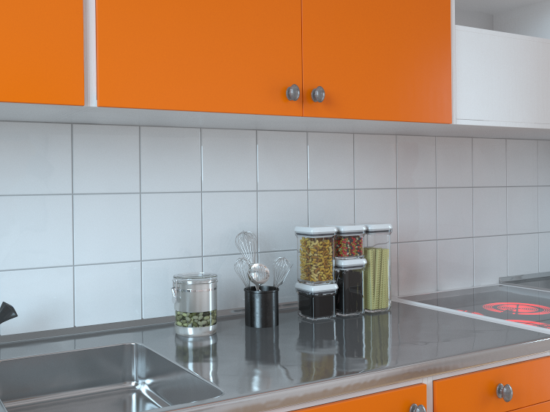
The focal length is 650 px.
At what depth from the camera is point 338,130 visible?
6.69 ft

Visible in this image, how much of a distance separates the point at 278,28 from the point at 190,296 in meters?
0.70

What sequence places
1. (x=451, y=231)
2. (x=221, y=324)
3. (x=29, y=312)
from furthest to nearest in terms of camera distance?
(x=451, y=231) > (x=221, y=324) > (x=29, y=312)

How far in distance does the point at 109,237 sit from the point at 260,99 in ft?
1.83

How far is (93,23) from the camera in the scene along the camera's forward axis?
1.33m

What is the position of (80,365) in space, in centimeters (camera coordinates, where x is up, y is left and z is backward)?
(-38, 46, -151)

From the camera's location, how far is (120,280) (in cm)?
173

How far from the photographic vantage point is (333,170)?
2113 mm

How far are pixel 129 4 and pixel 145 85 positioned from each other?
17 cm

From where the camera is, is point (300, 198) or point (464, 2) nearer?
point (300, 198)

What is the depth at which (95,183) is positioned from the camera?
1.69 meters

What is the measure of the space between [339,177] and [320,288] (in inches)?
17.7

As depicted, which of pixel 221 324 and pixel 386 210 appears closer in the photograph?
pixel 221 324

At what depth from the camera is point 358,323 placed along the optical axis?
70.3 inches

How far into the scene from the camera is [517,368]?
1568 mm

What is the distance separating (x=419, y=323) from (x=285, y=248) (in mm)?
460

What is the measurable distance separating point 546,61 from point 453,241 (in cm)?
69

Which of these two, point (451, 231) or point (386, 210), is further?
point (451, 231)

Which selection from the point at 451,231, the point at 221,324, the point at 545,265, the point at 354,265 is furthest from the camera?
the point at 545,265

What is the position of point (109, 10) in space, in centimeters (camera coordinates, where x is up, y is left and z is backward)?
(41, 35, -133)

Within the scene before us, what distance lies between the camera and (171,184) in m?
1.81

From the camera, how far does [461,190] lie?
2.43 metres

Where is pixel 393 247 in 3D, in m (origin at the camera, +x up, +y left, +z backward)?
(-0.14, -0.40, -2.26)
